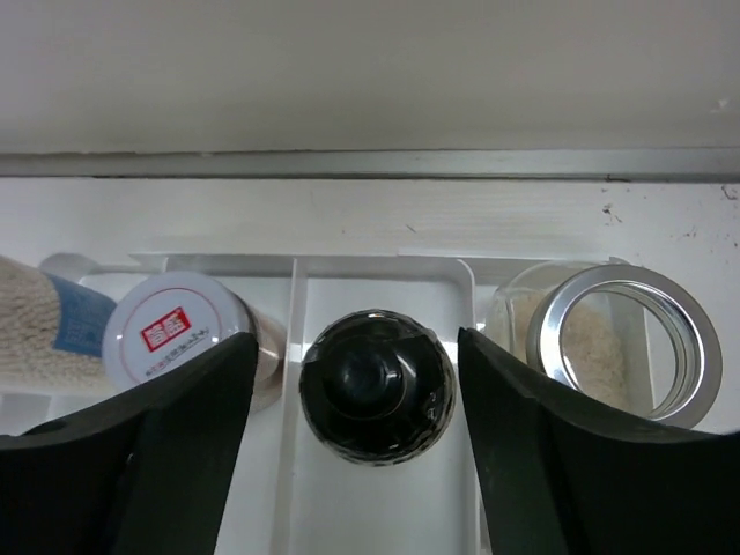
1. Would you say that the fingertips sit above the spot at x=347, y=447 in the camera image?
Yes
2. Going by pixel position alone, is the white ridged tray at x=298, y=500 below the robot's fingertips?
Yes
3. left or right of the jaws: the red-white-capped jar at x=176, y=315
Left
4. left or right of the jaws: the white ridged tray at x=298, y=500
Left
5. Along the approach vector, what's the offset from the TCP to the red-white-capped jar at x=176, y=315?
3.3 cm
